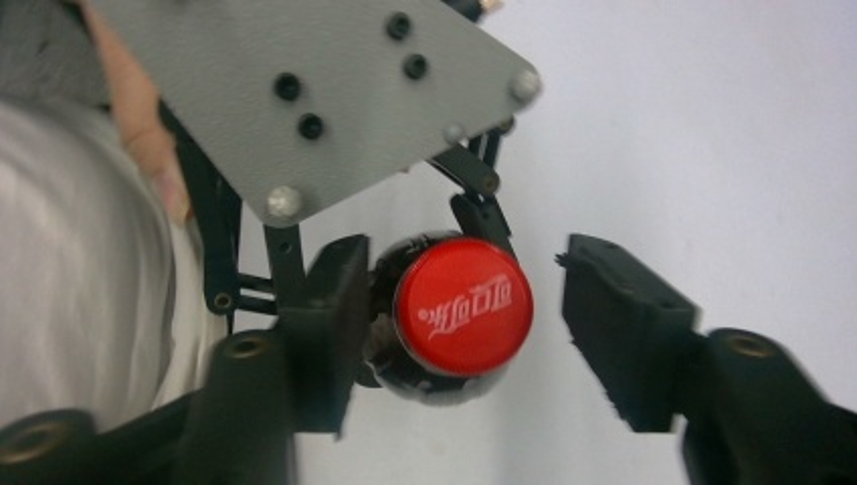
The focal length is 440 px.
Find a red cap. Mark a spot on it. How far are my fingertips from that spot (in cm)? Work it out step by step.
Where the fingertips would meet: at (462, 267), depth: about 11.2 cm
Red cap: at (463, 306), depth: about 10.5 cm
Ahead = object depth - fingertip depth = 10.5 - 11.2 = -0.7 cm
Right of the fingertips: about 0.0 cm
Down from the fingertips: about 0.9 cm
Distance = sqrt(ahead^2 + right^2 + down^2) = sqrt((-0.7)^2 + 0.0^2 + 0.9^2) = 1.1 cm
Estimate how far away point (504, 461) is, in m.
0.28
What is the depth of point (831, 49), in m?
0.34
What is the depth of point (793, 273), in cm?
30.6
